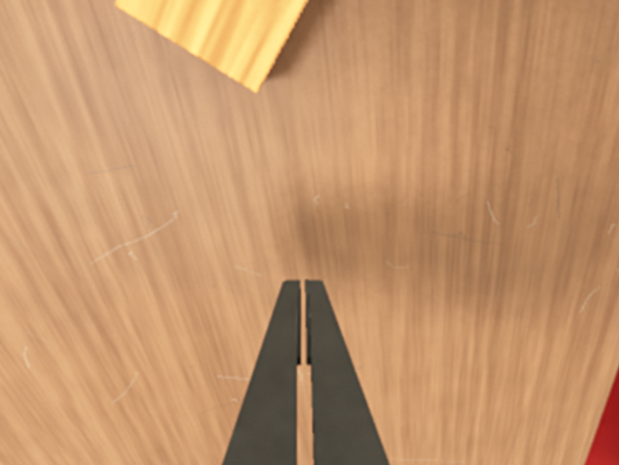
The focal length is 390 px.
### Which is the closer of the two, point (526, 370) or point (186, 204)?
point (186, 204)

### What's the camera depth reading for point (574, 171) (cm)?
~17.9 cm

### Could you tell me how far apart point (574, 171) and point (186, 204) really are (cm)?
~18.2 cm

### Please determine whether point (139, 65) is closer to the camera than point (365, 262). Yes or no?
yes

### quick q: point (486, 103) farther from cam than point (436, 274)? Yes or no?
no

